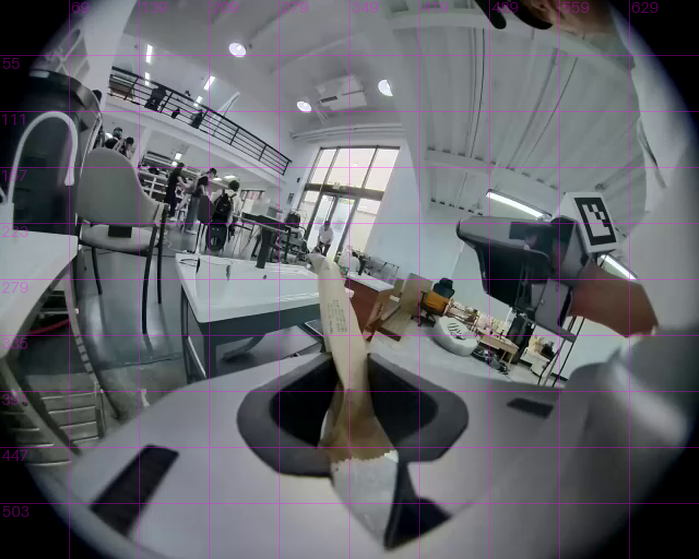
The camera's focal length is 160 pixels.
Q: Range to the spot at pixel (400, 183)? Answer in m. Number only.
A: 3.99
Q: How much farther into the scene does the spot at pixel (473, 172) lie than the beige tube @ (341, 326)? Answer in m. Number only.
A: 1.67
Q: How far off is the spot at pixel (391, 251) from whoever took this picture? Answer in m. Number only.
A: 4.08
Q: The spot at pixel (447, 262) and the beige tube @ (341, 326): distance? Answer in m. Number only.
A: 4.26
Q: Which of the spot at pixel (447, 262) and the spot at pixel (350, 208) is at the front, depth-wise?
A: spot at pixel (447, 262)
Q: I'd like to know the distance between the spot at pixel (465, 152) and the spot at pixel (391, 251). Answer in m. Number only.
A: 2.69
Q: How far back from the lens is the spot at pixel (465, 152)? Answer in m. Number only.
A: 1.70
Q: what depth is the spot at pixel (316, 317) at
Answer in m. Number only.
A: 0.65
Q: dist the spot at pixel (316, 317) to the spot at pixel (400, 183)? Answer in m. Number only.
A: 4.53
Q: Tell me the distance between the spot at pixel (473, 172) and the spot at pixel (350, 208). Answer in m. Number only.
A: 3.52
